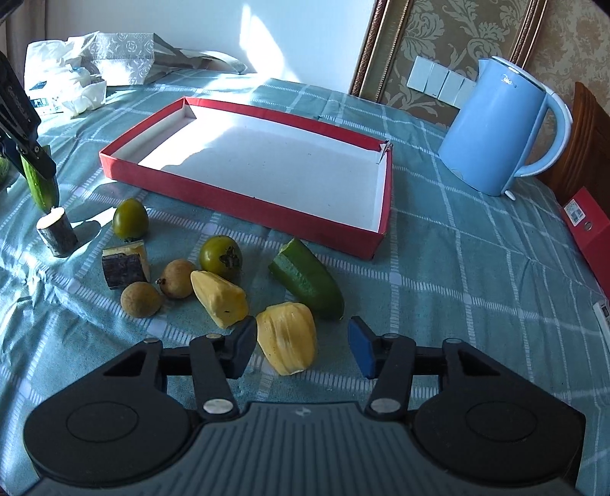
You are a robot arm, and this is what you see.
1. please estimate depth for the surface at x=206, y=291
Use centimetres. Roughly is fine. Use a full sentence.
In camera coordinates, the surface at x=206, y=291 has a depth of 17 cm.
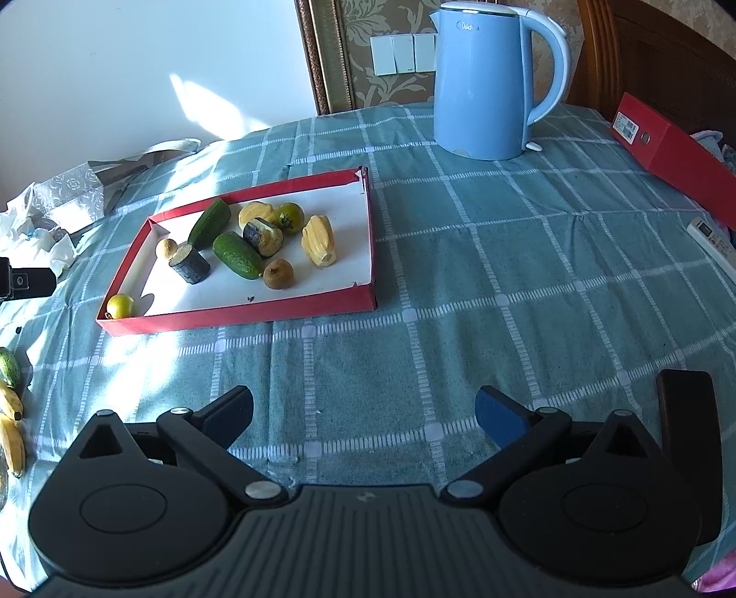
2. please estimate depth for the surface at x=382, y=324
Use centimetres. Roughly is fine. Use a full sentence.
In camera coordinates, the surface at x=382, y=324 has a depth of 30 cm.
